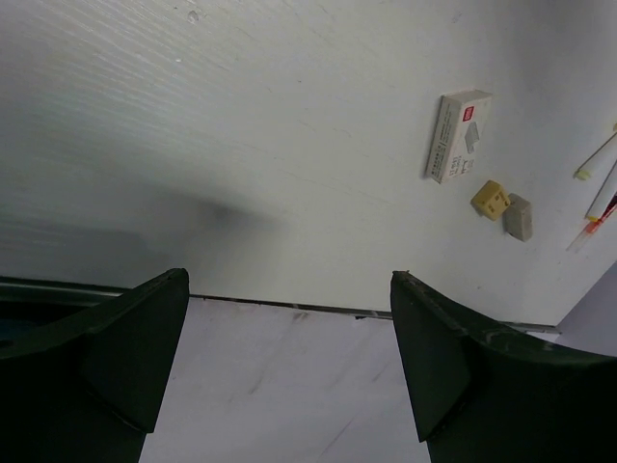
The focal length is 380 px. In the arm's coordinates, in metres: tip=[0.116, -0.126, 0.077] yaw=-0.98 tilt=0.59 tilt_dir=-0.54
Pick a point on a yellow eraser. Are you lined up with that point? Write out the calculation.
Yellow eraser: at (490, 199)
Spot straight below the gripper: (224, 199)
Offset right in the image ≈ 0.211 m
Offset up in the image ≈ -0.056 m
Image right, in the arm's axes = (cos(yaw), sin(yaw)) = (cos(-0.98), sin(-0.98)) = (0.557, -0.830)
Image up, in the arm's axes = (-sin(yaw), cos(yaw)) = (0.830, 0.557)
Move = offset right * image right + offset up * image up = 0.211 * (0.557, -0.830) + (-0.056) * (0.830, 0.557) = (0.071, -0.206) m
New position = tip + move = (0.116, -0.126) + (0.071, -0.206) = (0.187, -0.332) m
Length of the move = sqrt(0.071^2 + (-0.206)^2) = 0.218 m
Lined up (within 0.02 m)? 0.218 >= 0.02, so no
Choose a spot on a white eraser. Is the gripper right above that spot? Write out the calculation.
White eraser: at (460, 135)
Spot straight below the gripper: (224, 199)
Offset right in the image ≈ 0.149 m
Offset up in the image ≈ 0.011 m
Image right, in the arm's axes = (cos(yaw), sin(yaw)) = (cos(-0.98), sin(-0.98)) = (0.557, -0.830)
Image up, in the arm's axes = (-sin(yaw), cos(yaw)) = (0.830, 0.557)
Move = offset right * image right + offset up * image up = 0.149 * (0.557, -0.830) + 0.011 * (0.830, 0.557) = (0.092, -0.118) m
New position = tip + move = (0.116, -0.126) + (0.092, -0.118) = (0.208, -0.244) m
Length of the move = sqrt(0.092^2 + (-0.118)^2) = 0.150 m
Lined up (within 0.02 m)? 0.150 >= 0.02, so no
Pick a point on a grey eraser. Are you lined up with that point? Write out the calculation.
Grey eraser: at (519, 216)
Spot straight below the gripper: (224, 199)
Offset right in the image ≈ 0.256 m
Offset up in the image ≈ -0.085 m
Image right, in the arm's axes = (cos(yaw), sin(yaw)) = (cos(-0.98), sin(-0.98)) = (0.557, -0.830)
Image up, in the arm's axes = (-sin(yaw), cos(yaw)) = (0.830, 0.557)
Move = offset right * image right + offset up * image up = 0.256 * (0.557, -0.830) + (-0.085) * (0.830, 0.557) = (0.072, -0.260) m
New position = tip + move = (0.116, -0.126) + (0.072, -0.260) = (0.188, -0.386) m
Length of the move = sqrt(0.072^2 + (-0.260)^2) = 0.270 m
Lined up (within 0.02 m)? 0.270 >= 0.02, so no
